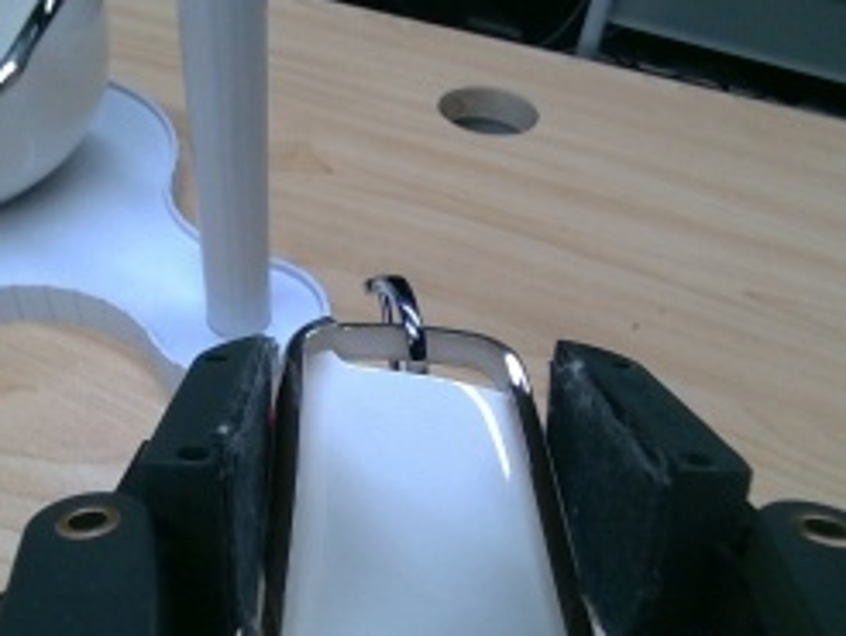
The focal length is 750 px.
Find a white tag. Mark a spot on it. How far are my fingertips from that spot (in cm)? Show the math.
Where the fingertips would meet: at (408, 417), depth ≈ 11.2 cm
White tag: at (414, 531), depth ≈ 8.9 cm
Forward = object depth - fingertip depth = 8.9 - 11.2 = -2.3 cm
Right of the fingertips ≈ -0.1 cm
Down from the fingertips ≈ 1.2 cm
Distance = sqrt(forward^2 + right^2 + down^2) = sqrt((-2.3)^2 + (-0.1)^2 + 1.2^2) = 2.6 cm
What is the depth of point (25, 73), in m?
0.223
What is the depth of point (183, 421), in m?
0.081
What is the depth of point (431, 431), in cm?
9.9
